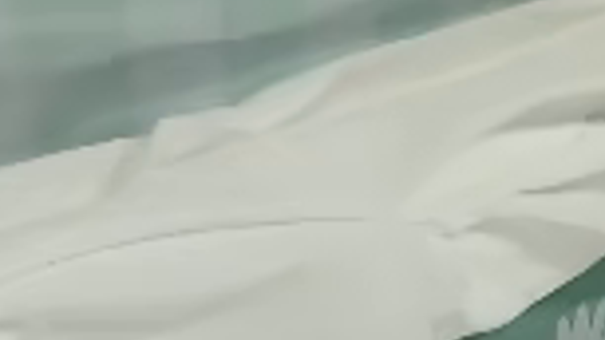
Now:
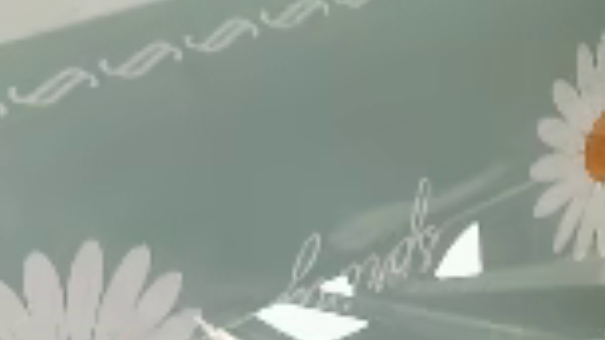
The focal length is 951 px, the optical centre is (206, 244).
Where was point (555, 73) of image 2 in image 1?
out of view
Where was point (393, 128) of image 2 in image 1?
out of view
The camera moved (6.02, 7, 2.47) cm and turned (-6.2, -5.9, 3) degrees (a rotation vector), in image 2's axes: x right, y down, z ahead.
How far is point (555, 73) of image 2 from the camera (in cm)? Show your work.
Same point in image 1: out of view, so can't triangulate
Depth by eye ~ 46.0 cm
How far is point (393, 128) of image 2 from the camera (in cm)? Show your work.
Same point in image 1: out of view, so can't triangulate
Depth by eye ~ 41.3 cm
